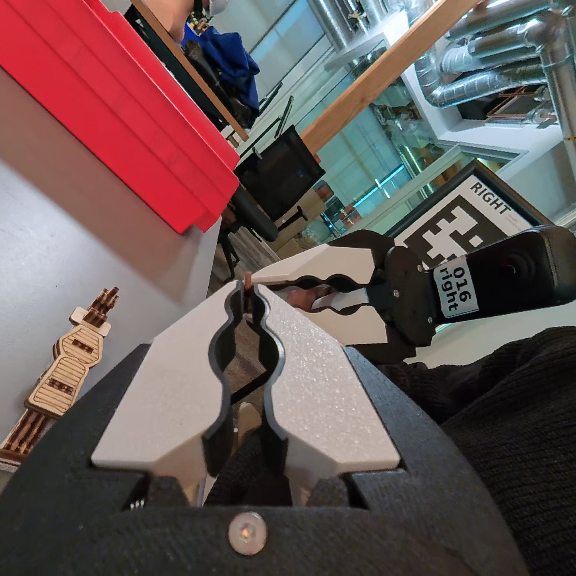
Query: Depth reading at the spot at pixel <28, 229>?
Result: That's 7.8 in.
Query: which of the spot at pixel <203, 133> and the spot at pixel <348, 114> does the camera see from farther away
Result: Probably the spot at pixel <348, 114>.
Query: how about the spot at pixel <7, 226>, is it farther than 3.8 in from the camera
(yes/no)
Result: Yes.
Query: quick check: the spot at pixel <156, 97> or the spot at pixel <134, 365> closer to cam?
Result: the spot at pixel <134, 365>
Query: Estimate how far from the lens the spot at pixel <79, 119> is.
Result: Close to 12.9 in.
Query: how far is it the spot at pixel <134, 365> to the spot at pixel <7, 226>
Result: Estimated: 7.1 in.
